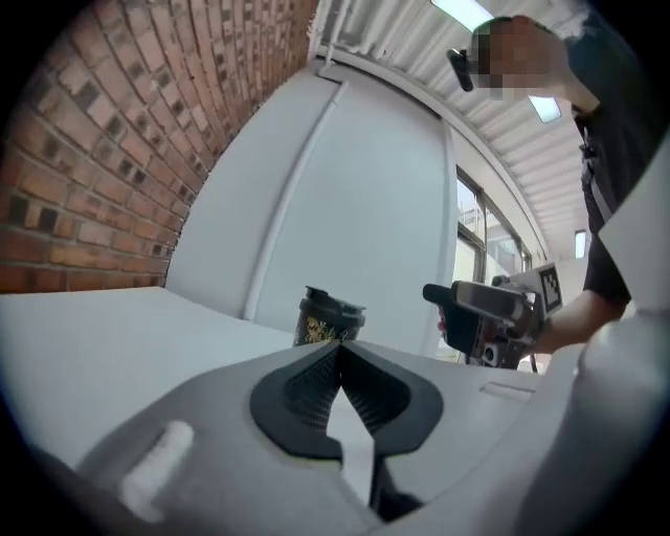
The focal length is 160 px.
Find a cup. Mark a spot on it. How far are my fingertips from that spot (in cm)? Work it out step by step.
Where the fingertips would meet: pixel (347, 336), depth ≈ 11.0 cm
Cup: pixel (329, 316), depth ≈ 16.8 cm
Ahead = object depth - fingertip depth = 16.8 - 11.0 = 5.8 cm
Right of the fingertips ≈ -1.6 cm
Down from the fingertips ≈ 0.5 cm
Distance = √(ahead² + right² + down²) = √(5.8² + (-1.6)² + 0.5²) = 6.0 cm
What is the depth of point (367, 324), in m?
0.683
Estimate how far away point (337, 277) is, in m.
0.661
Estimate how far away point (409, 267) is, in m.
0.765
